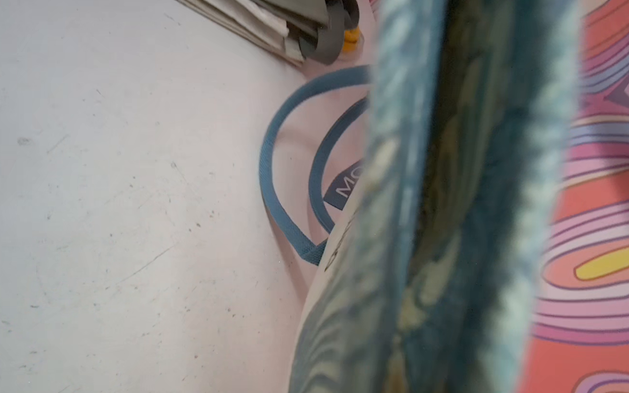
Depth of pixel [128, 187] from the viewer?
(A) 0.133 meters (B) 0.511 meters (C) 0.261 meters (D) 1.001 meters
C
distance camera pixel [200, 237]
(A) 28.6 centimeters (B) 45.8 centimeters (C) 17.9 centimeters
A
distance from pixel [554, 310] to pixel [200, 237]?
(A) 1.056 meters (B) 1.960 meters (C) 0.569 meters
C
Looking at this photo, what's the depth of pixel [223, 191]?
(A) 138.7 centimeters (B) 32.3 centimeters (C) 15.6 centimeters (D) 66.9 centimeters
B
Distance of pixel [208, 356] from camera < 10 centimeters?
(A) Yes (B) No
B
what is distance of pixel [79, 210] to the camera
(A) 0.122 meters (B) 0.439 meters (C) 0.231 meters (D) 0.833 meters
C
